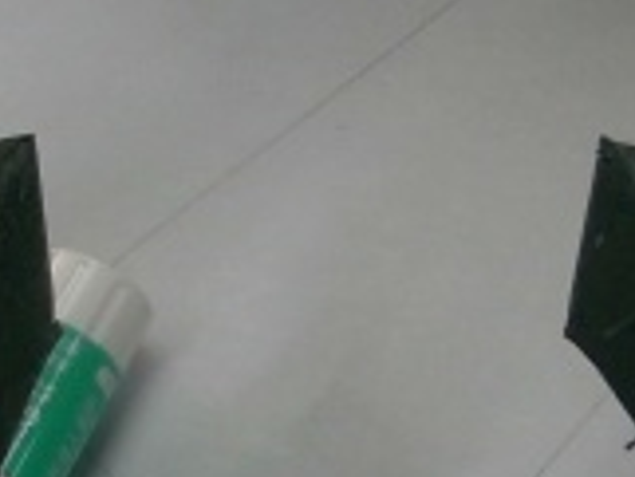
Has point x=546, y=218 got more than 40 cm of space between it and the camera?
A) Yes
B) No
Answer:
B)
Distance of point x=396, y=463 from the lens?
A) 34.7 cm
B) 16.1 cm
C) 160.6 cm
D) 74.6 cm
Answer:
B)
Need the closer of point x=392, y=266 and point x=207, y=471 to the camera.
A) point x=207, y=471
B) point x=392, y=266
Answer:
A)
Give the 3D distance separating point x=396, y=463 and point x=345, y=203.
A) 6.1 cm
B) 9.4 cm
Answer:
A)
